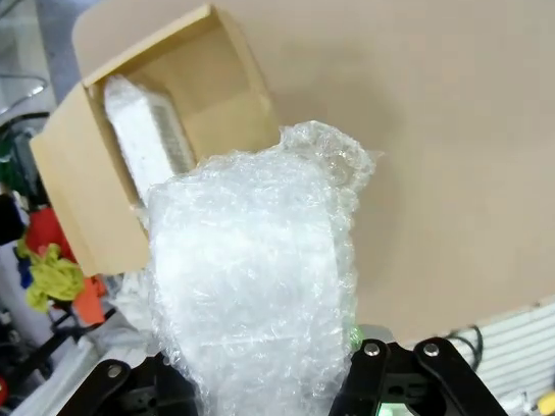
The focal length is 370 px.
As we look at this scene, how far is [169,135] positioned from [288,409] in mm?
383

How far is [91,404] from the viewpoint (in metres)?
0.081

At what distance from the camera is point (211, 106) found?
1.470ft

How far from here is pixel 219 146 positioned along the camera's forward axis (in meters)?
0.459

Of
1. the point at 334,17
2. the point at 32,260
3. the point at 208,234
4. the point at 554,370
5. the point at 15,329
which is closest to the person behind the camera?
the point at 208,234

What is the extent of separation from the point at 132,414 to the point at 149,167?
339 millimetres

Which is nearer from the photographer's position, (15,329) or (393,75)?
(393,75)

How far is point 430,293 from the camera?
1.525ft

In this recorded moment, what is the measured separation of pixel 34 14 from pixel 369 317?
1.947 metres

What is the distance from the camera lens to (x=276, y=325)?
9.0 centimetres

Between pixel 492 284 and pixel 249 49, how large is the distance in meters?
0.447

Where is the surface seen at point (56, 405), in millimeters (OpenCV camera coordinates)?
(-953, 868, 1247)

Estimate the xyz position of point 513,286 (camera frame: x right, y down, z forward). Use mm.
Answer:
(334, 110, 442)

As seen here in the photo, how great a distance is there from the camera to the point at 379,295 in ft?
1.565

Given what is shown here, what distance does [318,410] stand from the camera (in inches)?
3.70

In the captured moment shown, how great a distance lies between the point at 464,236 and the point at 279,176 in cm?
42.0

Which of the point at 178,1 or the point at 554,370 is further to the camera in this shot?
the point at 554,370

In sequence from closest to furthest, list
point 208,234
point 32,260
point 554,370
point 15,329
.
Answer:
1. point 208,234
2. point 554,370
3. point 32,260
4. point 15,329

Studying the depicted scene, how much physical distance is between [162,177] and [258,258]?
341 mm

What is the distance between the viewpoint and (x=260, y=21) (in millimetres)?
412

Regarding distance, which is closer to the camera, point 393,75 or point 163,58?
point 393,75

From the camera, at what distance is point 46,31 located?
1.387 metres

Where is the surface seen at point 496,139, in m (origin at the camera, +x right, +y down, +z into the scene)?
(0.272, -0.084, 0.399)
